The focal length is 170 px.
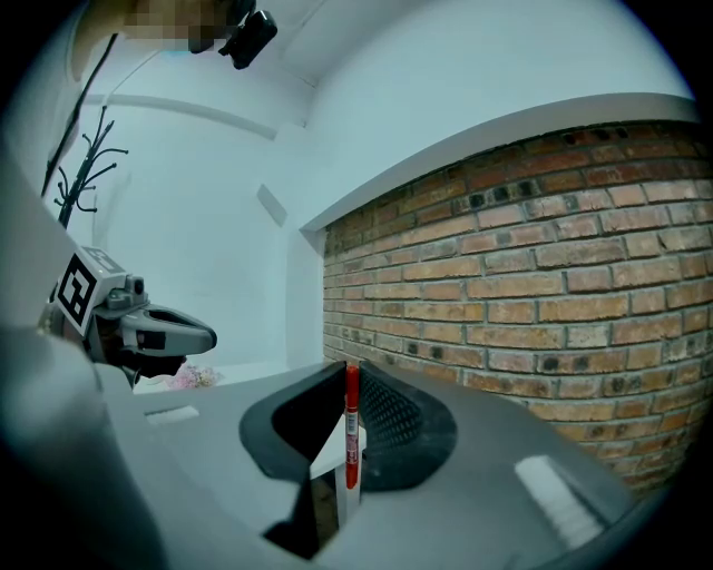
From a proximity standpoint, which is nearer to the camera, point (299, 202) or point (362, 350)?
point (362, 350)

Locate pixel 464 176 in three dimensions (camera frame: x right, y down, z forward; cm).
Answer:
(29.9, -29.4, 37.8)

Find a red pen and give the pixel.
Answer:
(352, 429)

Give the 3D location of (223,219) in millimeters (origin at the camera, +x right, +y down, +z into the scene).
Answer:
(-649, -302, 669)

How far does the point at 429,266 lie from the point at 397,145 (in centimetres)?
34.8

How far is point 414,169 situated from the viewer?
401 millimetres

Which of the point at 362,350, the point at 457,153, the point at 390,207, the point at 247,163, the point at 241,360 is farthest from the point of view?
the point at 247,163

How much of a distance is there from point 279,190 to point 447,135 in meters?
0.78

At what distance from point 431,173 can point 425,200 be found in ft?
0.31

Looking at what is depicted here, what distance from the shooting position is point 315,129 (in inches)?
30.06

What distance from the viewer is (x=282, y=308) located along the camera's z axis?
2.408ft

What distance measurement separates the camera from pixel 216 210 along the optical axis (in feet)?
2.12

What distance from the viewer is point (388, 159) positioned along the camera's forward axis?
1.304 ft

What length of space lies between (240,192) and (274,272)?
473 millimetres

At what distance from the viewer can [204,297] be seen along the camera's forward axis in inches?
23.60

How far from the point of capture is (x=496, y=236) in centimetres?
32.7

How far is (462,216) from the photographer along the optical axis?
38.8 cm

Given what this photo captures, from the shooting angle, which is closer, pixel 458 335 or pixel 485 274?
pixel 485 274
